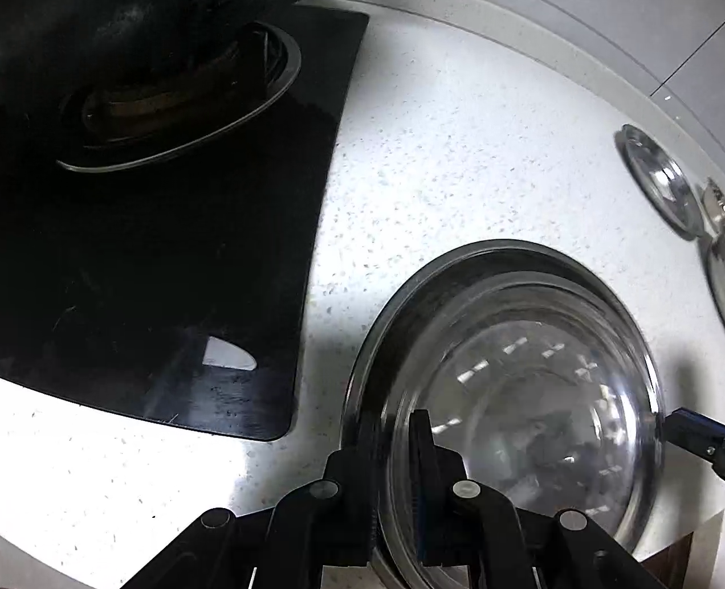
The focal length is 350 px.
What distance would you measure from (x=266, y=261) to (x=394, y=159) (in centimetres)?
9.3

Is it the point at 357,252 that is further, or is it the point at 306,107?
the point at 306,107

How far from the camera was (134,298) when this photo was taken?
0.12 meters

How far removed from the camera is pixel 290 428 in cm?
12.3

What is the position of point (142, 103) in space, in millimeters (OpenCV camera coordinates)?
(-122, -109, 145)

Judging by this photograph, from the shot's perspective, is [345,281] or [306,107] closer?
[345,281]

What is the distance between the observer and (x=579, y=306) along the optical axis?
0.16 m

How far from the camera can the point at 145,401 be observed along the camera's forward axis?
0.11 m

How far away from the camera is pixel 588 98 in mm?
306

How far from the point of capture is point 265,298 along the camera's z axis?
0.13 m

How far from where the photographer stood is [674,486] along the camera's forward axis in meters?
0.15

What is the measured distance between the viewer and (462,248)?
0.17 meters

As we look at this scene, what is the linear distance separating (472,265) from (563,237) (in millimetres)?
84

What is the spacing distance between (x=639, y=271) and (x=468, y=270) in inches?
6.64

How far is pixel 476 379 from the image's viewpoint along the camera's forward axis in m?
0.15

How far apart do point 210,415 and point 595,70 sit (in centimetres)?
55.0

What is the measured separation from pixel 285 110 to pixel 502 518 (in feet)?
0.67

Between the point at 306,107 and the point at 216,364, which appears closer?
the point at 216,364

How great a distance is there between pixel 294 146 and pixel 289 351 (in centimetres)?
10.4

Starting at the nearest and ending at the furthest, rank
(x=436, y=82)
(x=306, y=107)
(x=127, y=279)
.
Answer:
(x=127, y=279) → (x=306, y=107) → (x=436, y=82)

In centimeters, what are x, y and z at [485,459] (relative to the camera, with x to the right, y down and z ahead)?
(5.3, 7.1, 13.4)

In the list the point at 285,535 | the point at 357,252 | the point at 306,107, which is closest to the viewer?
the point at 285,535

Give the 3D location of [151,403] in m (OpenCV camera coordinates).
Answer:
(-0.081, 0.038, 0.111)
